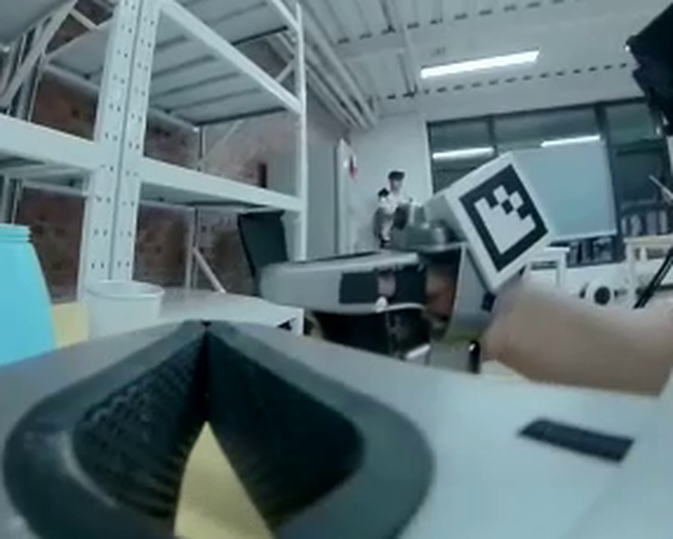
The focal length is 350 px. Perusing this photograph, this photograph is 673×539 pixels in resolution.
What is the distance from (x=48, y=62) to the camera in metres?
0.75

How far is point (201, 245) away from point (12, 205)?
3.648 feet

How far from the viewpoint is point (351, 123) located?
4961 millimetres

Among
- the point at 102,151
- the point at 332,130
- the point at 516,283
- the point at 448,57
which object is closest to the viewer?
the point at 516,283

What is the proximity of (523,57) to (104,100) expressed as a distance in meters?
3.89

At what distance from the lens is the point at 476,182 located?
227 millimetres

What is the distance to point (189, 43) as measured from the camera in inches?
31.08

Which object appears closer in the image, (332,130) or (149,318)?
(149,318)

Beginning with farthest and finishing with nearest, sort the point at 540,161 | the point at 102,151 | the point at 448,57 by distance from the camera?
the point at 540,161, the point at 448,57, the point at 102,151

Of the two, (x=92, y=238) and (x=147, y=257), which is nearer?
(x=92, y=238)

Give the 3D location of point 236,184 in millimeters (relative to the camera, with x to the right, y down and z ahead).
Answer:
(-277, -234, 970)

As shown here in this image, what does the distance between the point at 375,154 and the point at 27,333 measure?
5.39 meters

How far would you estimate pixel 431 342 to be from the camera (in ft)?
0.80

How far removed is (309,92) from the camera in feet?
11.52

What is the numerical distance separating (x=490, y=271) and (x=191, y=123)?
166.7 centimetres

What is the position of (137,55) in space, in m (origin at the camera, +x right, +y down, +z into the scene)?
(-0.385, -0.421, 0.543)

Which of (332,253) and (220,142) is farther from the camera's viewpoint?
(332,253)

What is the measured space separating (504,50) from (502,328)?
4.57 metres

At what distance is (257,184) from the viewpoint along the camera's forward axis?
2.44 metres

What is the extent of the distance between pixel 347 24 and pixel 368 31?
0.27 meters

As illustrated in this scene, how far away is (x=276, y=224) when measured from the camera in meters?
2.08

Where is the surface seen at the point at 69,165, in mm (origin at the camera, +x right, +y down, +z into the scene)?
(-425, -146, 449)

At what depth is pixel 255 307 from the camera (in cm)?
139.3
